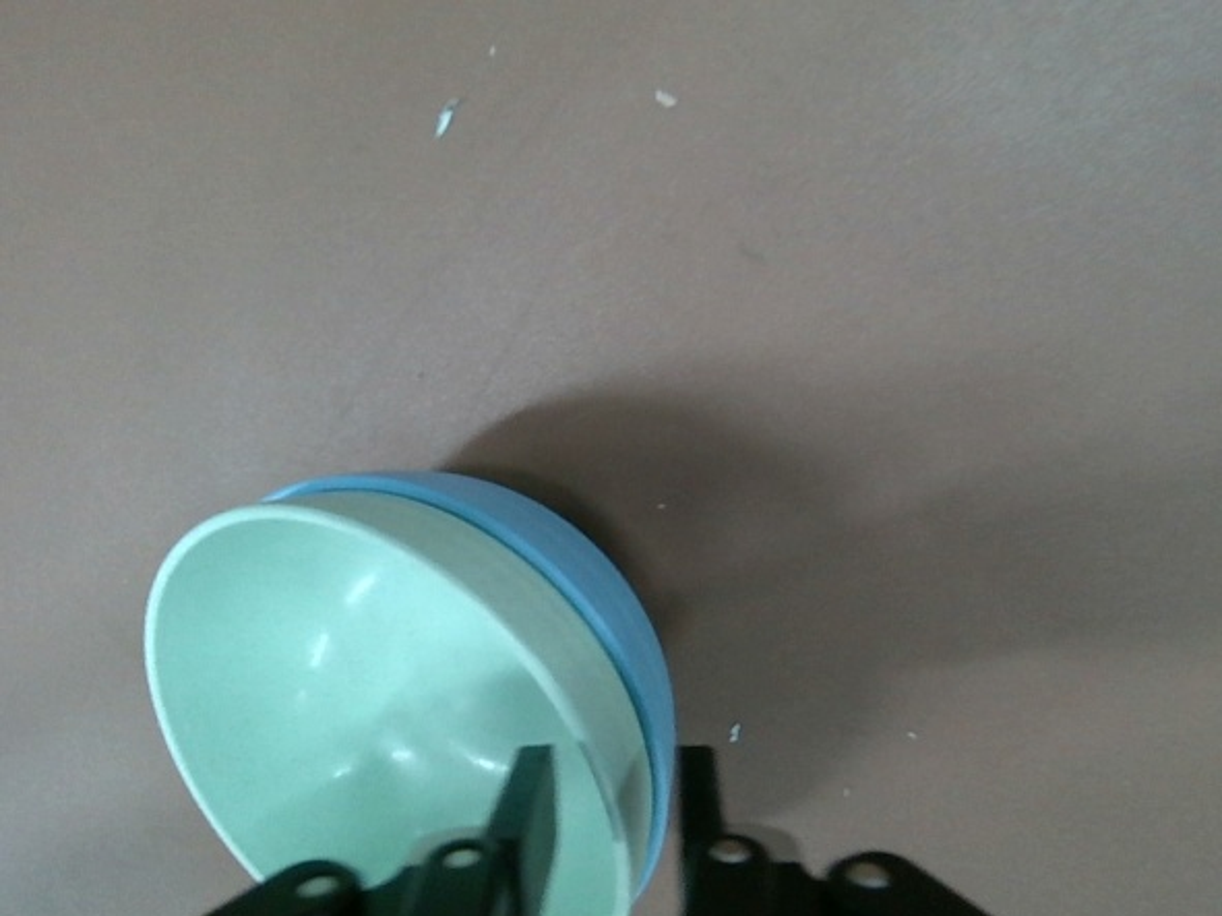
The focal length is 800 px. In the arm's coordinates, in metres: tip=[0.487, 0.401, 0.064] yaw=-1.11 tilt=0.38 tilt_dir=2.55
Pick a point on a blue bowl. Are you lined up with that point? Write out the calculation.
Blue bowl: pixel (592, 569)
Spot straight below the gripper: (700, 649)
Offset right in the image ≈ -0.012 m
Offset up in the image ≈ 0.039 m
Image right, in the arm's axes = (cos(yaw), sin(yaw)) = (cos(-1.11), sin(-1.11)) = (0.445, -0.896)
Image up, in the arm's axes = (-sin(yaw), cos(yaw)) = (0.896, 0.445)
Move = offset right · image right + offset up · image up = -0.012 · (0.445, -0.896) + 0.039 · (0.896, 0.445) = (0.030, 0.028) m
Target = tip + move = (0.487, 0.401) + (0.030, 0.028) = (0.517, 0.429) m
Length of the move = √(0.030² + 0.028²) = 0.041 m
Lined up (within 0.02 m)? 0.041 ≥ 0.02, so no
